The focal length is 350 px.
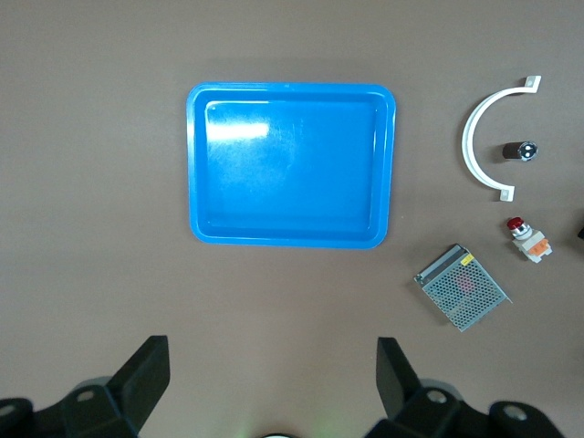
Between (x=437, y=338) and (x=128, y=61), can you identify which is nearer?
(x=128, y=61)

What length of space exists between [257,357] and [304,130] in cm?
43.3

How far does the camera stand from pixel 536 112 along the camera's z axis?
0.573 m

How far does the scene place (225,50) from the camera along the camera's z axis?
574 mm

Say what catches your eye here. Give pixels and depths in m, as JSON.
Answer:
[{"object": "blue tray", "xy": [193, 164], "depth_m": 0.589}]

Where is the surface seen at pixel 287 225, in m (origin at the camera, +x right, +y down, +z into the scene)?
(-0.012, 0.005, 0.627)

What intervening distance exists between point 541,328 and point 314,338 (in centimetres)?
41.9

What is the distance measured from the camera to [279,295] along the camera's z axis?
0.654 metres

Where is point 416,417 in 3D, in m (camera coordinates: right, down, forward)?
(0.033, 0.052, 0.094)

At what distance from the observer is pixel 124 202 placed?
2.073 ft

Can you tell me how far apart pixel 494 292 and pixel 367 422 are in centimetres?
35.6

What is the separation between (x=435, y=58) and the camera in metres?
0.563

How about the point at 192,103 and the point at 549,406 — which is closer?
the point at 192,103

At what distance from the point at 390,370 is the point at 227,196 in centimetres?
52.6

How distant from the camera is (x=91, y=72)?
23.22 inches

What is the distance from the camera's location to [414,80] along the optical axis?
0.571 m

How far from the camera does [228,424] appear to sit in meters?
0.714

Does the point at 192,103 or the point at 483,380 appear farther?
the point at 483,380
